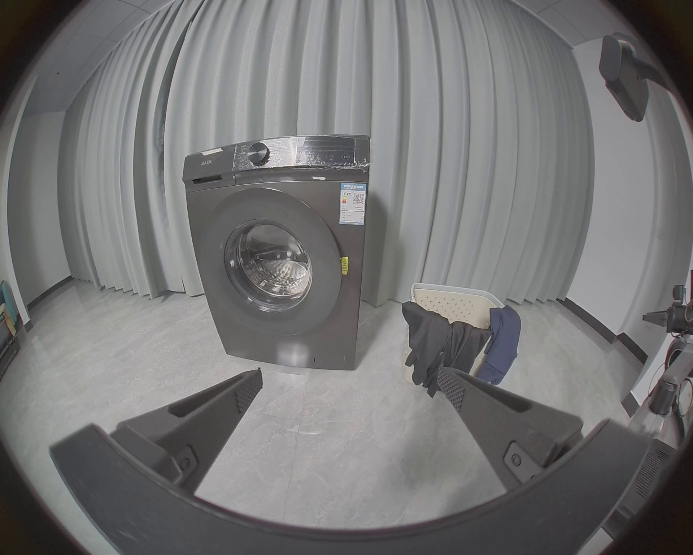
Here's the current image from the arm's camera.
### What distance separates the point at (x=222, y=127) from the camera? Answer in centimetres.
78.3

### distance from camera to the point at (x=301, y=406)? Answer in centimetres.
59.0

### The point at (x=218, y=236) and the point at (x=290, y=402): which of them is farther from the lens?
point at (x=290, y=402)

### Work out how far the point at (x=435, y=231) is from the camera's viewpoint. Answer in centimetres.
107.5

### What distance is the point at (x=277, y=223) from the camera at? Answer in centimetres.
49.3

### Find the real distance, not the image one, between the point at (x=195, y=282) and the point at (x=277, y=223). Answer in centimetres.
117.0

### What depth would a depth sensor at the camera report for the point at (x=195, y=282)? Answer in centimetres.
117.4

